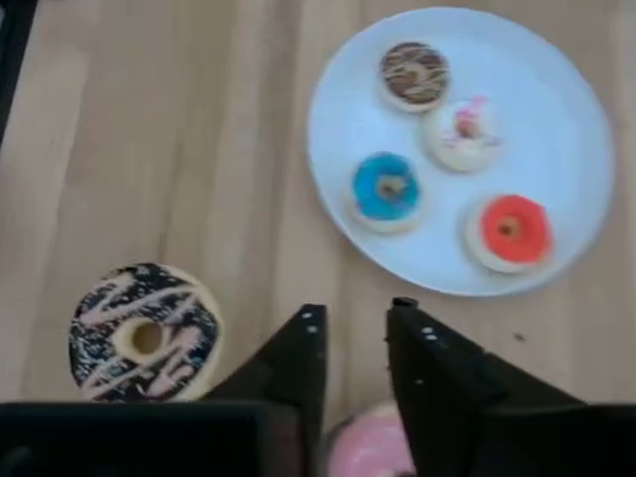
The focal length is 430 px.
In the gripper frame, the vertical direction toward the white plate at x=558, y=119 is up.
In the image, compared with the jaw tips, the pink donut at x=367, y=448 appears lower.
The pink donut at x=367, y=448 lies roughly 13.7 centimeters from the fingertips.
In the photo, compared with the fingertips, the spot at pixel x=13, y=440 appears lower.
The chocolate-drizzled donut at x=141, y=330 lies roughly 15.7 centimeters from the fingertips.
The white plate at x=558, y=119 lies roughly 24.4 centimeters from the fingertips.
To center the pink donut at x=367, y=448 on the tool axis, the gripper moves 1.6 centimeters right and 11.8 centimeters down.
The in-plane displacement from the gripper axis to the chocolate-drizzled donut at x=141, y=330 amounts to 10.2 centimeters left and 6.8 centimeters down.
